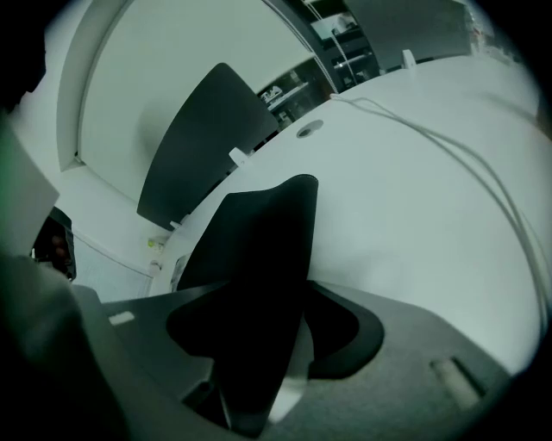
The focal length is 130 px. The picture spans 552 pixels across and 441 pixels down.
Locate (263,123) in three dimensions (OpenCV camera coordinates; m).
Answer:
(-0.035, -0.267, 0.316)

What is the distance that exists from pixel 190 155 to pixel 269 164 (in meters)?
0.293

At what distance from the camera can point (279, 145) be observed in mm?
286

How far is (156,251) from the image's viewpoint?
60.3cm

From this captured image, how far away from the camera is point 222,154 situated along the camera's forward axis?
0.371 metres

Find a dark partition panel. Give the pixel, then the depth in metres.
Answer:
(202, 142), 0.332 metres

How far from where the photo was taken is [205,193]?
0.474m

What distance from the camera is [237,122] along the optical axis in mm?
306

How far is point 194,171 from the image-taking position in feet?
1.315

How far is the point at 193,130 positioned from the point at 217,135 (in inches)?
2.99

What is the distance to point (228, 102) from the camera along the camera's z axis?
0.260 metres

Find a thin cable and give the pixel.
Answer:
(449, 146)

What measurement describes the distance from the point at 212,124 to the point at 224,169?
0.149 meters

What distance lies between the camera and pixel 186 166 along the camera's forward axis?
15.02 inches

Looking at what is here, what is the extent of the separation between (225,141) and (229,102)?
0.366 feet

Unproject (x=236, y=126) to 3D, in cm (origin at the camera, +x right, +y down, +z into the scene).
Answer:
(-11.0, -26.1, 31.2)
